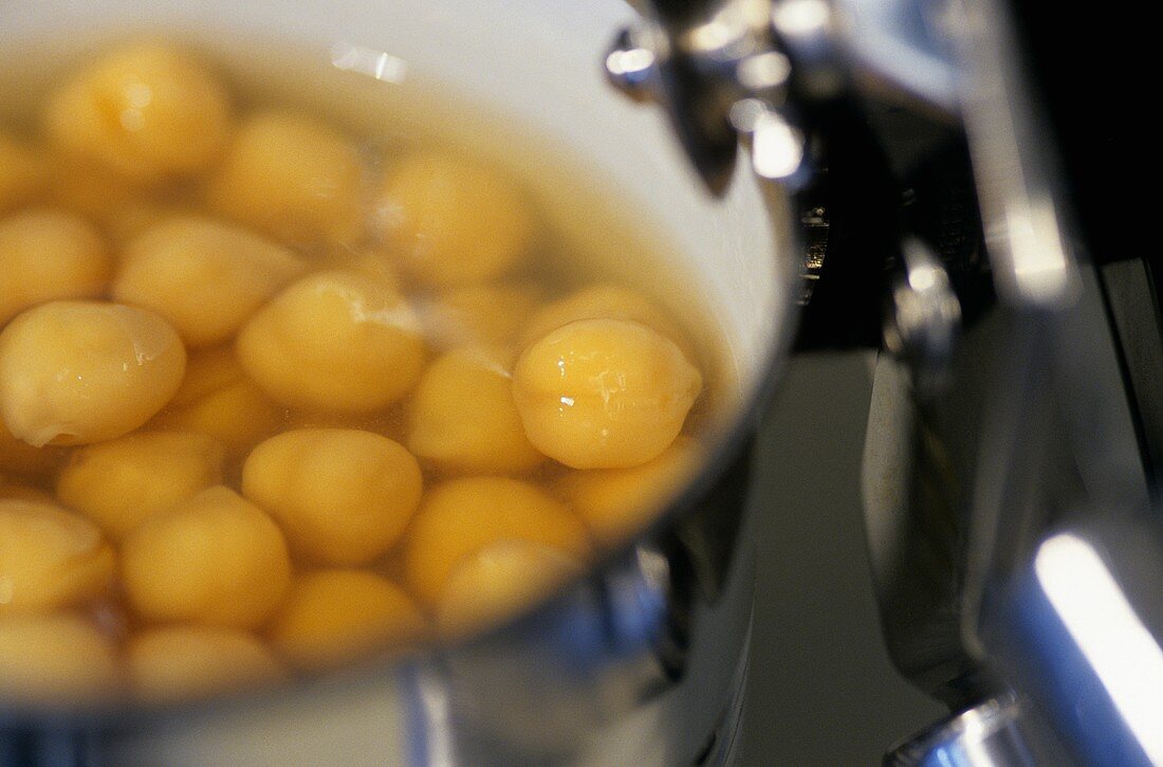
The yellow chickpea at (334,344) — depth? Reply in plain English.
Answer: 11.4 cm.
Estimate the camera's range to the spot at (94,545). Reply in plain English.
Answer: Approximately 10.3 cm.
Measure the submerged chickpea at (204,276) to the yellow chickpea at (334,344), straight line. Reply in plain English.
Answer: The distance is about 1.0 cm.
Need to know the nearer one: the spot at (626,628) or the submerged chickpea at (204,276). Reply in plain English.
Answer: The spot at (626,628).
